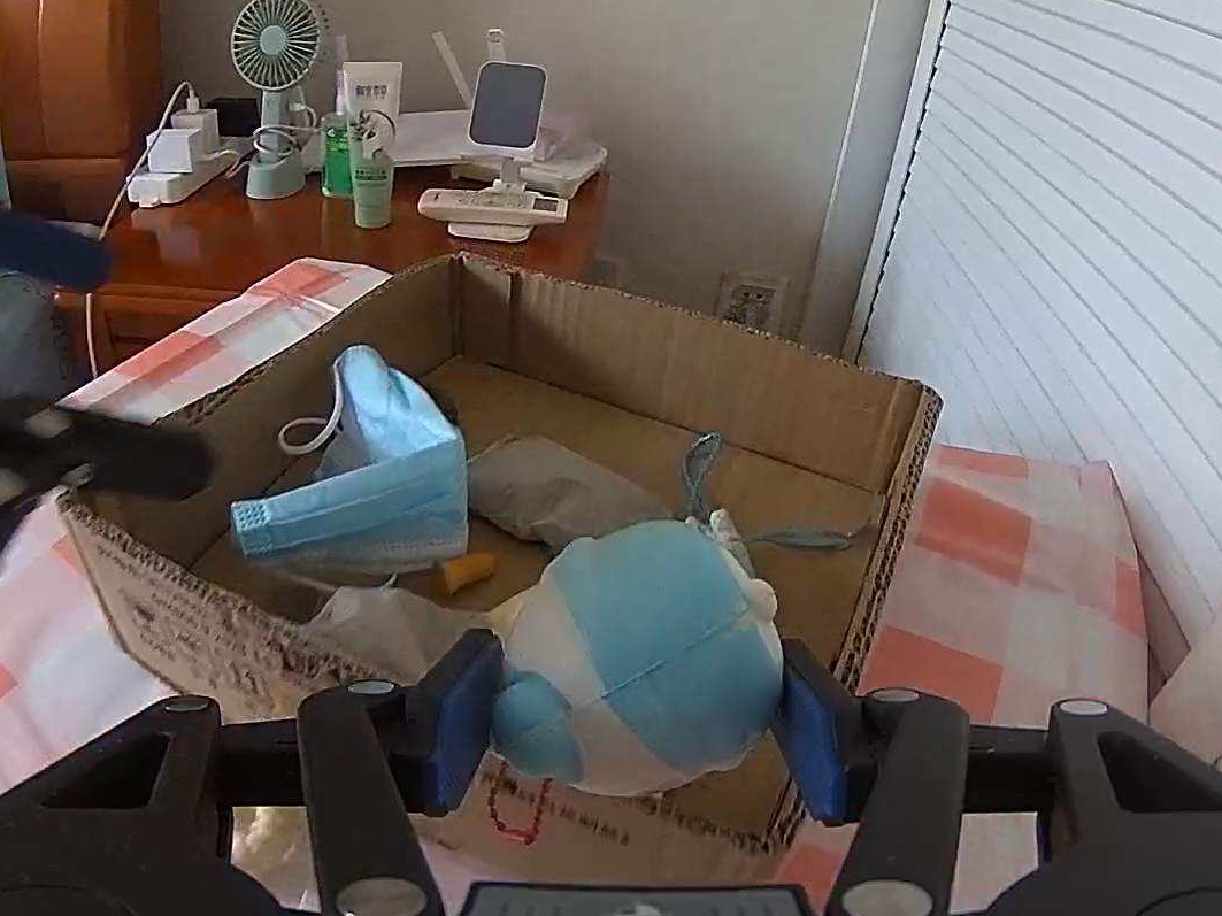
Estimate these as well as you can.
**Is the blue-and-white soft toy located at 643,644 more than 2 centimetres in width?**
Yes

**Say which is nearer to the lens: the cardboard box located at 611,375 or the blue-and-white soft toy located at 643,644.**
The blue-and-white soft toy

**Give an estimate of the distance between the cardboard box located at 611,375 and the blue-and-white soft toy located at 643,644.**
Roughly 32.7 centimetres

